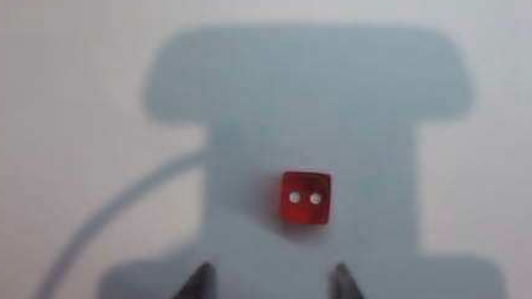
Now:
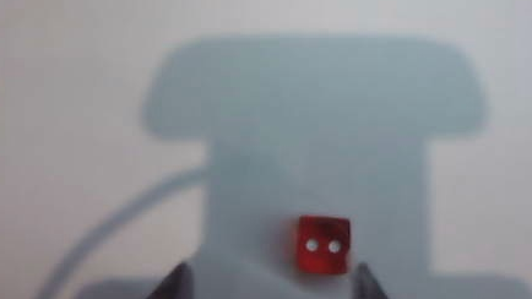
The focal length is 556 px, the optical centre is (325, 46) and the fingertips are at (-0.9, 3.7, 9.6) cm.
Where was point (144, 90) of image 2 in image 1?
[142, 75]
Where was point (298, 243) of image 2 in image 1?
[282, 196]
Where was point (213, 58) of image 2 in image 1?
[208, 43]
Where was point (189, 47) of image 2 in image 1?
[186, 35]
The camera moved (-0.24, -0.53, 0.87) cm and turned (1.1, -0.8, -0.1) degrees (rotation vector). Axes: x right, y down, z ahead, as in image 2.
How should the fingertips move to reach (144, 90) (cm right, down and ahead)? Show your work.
Same point in image 1: (142, 75)
Lens distortion: small
Corrected for the turn = (142, 75) rotated by (-1.1, 0.8, 0.1) degrees = (150, 85)
Disparity in x = 150 - 144 = 6 px, too small to triangulate
Estimated depth ≈ 14.5 cm
Right of the camera = (x - centre x) * depth / focal length = (144 - 325) * 14.5 / 556 = -4.7 cm
Down from the camera = (y - centre y) * depth / focal length = (90 - 46) * 14.5 / 556 = 1.1 cm
Offset = (right, down, depth) - fingertips = (-4.7, 1.1, 14.5) - (-0.9, 3.7, 9.6) = (-3.8, -2.6, 4.9) cm
Between the fingers? no
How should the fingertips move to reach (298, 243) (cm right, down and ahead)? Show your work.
Same point in image 1: (282, 196)
Lens distortion: small
Corrected for the turn = (282, 196) rotated by (-1.1, 0.8, 0.1) degrees = (289, 207)
Disparity in y = 207 - 243 = -36 px
Pixels from centre = 207 - 46 = 161 px
Depth = (focal length * move down - pixels from centre * move ahead) / disparity = (556 * (-0.53) - 161 * 0.87) / (-36) = (-294.68 - 140.07) / (-36) = -434.75 / (-36) = 12.1 cm
Right of the camera = (x - centre x) * depth / focal length = (298 - 325) * 12.1 / 556 = -0.6 cm
Down from the camera = (y - centre y) * depth / focal length = (243 - 46) * 12.1 / 556 = 4.3 cm
Offset = (right, down, depth) - fingertips = (-0.6, 4.3, 12.1) - (-0.9, 3.7, 9.6) = (0.3, 0.6, 2.5) cm
Between the fingers? no
